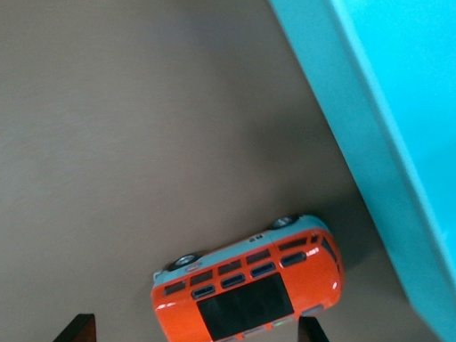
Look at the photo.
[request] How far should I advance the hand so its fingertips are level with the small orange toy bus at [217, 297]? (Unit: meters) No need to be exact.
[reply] 0.03 meters
